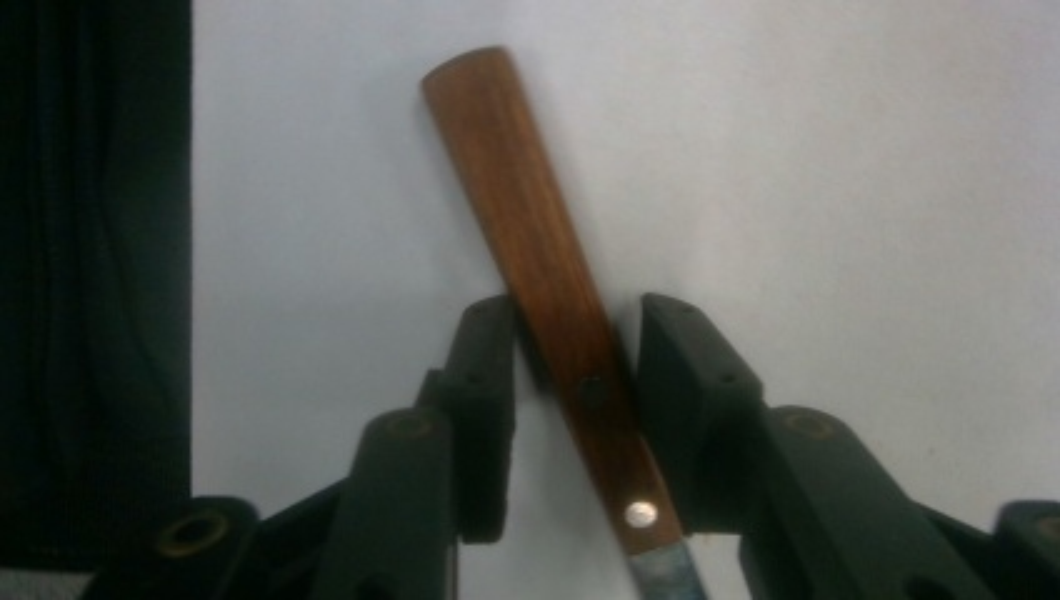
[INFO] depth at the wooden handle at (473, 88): 9 centimetres
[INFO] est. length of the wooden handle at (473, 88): 9 centimetres
